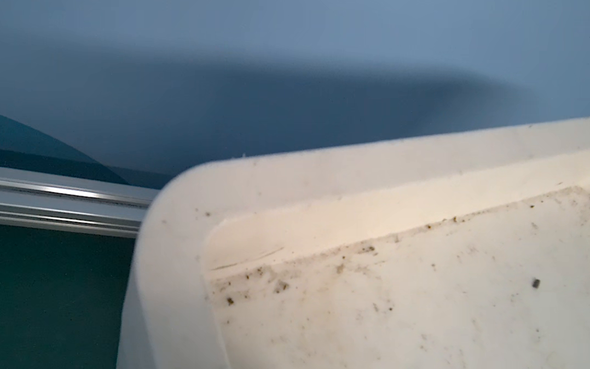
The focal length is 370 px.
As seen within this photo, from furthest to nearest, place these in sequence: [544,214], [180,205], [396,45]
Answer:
1. [396,45]
2. [544,214]
3. [180,205]

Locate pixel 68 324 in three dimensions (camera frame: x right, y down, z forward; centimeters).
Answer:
(-19.5, 11.2, 27.8)

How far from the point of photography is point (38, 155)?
28.1 centimetres

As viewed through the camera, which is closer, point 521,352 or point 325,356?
point 325,356

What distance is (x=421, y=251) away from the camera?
6.21 inches

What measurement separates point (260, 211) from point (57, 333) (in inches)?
11.05

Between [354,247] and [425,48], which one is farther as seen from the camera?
[425,48]

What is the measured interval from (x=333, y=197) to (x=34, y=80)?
0.766 feet

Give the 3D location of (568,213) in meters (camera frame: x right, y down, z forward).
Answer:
(0.135, 0.016, 0.210)

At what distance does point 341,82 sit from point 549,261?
0.16m

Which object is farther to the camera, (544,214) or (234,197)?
(544,214)

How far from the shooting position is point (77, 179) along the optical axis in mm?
269

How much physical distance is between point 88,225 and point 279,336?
22.6 cm

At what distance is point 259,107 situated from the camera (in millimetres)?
286

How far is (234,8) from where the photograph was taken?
225 mm

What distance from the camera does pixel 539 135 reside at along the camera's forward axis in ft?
0.56

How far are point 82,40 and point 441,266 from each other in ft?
0.75

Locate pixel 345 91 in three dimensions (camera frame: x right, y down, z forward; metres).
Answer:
(0.033, -0.060, 0.288)

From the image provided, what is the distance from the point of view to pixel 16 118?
25.2 centimetres

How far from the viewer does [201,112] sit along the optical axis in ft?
0.92

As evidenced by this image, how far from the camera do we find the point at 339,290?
13.3 cm

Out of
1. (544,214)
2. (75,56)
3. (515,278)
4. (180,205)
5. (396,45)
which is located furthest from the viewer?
(396,45)

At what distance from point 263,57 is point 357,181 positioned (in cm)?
16.1
